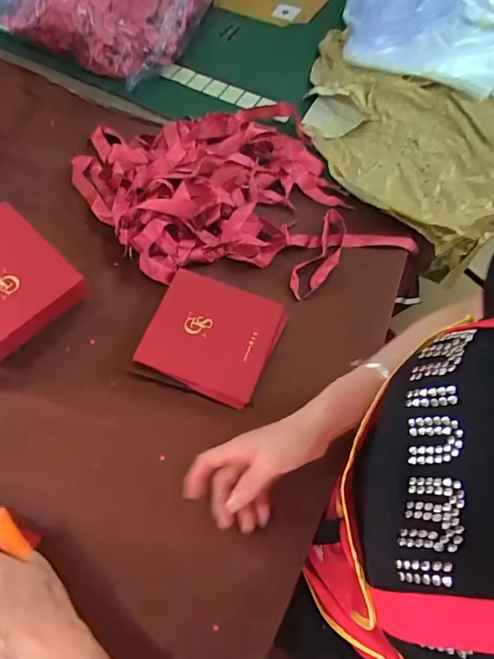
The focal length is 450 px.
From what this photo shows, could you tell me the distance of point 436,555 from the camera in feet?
0.780

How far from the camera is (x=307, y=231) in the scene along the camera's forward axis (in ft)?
2.220

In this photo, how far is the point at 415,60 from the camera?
2.844 ft

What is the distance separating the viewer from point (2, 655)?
27.4cm

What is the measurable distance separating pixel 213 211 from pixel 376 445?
41.3 centimetres

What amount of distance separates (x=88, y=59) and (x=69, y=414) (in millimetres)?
654

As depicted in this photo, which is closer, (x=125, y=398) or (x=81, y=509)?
(x=81, y=509)

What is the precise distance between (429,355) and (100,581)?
1.179 feet

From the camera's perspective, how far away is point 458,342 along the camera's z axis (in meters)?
0.302

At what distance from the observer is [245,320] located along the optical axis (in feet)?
1.795

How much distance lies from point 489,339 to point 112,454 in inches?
14.02

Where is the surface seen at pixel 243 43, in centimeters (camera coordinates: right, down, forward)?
(-1.4, -53.6, 94.5)

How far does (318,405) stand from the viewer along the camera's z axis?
16.33 inches

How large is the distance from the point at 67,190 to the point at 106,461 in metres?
0.439

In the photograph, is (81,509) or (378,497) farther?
(81,509)

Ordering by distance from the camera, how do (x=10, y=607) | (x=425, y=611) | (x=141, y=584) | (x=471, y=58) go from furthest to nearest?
(x=471, y=58) → (x=141, y=584) → (x=10, y=607) → (x=425, y=611)

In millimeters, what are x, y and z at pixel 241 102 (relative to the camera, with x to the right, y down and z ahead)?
(-16, -375, 823)

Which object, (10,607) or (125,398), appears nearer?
(10,607)

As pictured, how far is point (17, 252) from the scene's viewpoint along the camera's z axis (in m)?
0.499

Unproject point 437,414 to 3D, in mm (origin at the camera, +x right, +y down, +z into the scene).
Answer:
(114, 54, 283)

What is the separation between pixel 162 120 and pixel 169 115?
1.5 centimetres

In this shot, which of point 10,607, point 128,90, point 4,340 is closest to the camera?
point 10,607

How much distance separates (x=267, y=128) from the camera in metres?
0.727
